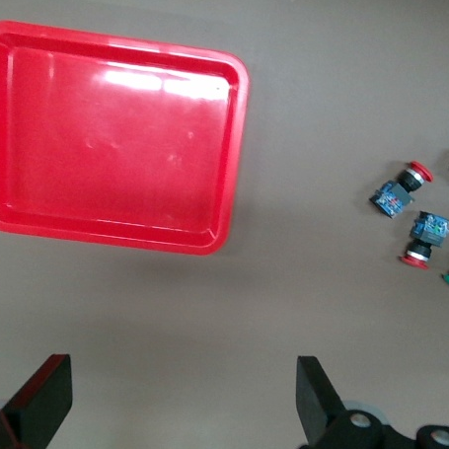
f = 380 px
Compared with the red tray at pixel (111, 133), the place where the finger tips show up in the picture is lower.
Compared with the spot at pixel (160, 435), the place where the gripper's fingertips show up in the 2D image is higher.
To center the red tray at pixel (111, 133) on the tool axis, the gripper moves 12 centimetres to the left and 15 centimetres up.
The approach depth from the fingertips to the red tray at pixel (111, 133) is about 36 centimetres.
